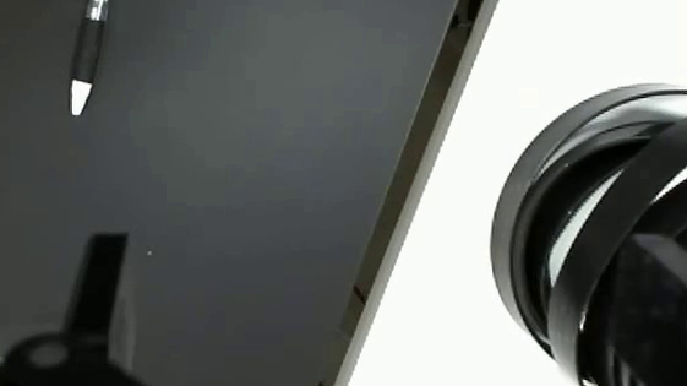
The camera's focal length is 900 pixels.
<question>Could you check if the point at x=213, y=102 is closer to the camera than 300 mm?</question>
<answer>No.</answer>
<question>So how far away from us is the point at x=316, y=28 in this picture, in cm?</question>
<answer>51.9</answer>
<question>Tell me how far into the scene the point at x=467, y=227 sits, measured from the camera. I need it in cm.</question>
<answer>59.9</answer>
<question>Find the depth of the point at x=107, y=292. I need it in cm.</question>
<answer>13.0</answer>
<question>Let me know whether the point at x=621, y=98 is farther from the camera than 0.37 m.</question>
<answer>Yes.</answer>
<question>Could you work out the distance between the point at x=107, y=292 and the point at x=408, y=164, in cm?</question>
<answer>45.7</answer>
